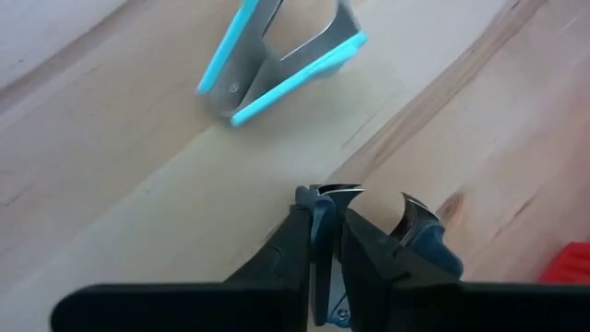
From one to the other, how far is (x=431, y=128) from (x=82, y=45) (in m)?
0.165

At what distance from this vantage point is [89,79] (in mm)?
120

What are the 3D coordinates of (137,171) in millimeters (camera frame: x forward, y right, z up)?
(123, -66, -1)

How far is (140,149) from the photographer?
0.123 metres

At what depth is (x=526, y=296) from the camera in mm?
35

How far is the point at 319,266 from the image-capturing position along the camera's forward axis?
101 mm

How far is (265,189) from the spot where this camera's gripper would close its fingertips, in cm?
3.6

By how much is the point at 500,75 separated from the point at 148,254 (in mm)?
204

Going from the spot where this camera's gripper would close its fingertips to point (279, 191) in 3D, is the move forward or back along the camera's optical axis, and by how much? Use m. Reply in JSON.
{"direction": "forward", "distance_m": 0.027}

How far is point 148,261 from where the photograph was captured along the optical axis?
0.122 meters

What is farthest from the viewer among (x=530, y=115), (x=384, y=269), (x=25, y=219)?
(x=530, y=115)

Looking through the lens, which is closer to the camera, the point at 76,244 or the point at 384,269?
the point at 384,269

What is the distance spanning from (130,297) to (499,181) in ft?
0.608

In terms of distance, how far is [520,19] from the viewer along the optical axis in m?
0.175

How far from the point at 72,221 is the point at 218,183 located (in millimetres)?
58

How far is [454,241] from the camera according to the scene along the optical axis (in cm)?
15.6

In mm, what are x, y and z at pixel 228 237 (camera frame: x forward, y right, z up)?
(130, -30, -29)

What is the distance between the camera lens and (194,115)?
0.422ft

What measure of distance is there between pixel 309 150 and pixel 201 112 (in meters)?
0.051

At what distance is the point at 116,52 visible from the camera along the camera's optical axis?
0.402 ft

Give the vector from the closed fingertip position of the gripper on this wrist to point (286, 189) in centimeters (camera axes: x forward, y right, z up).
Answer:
(2.7, -1.5, 1.0)

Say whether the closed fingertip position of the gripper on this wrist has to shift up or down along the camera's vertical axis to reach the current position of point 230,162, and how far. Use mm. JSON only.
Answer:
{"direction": "up", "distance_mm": 22}

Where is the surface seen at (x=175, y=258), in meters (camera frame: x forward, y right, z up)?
(0.124, -0.051, -0.037)

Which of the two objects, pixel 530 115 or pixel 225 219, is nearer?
pixel 225 219

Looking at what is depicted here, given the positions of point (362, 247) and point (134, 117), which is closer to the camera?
point (362, 247)

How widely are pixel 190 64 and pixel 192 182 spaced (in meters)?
0.051

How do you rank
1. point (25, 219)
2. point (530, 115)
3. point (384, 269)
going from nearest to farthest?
point (384, 269), point (25, 219), point (530, 115)
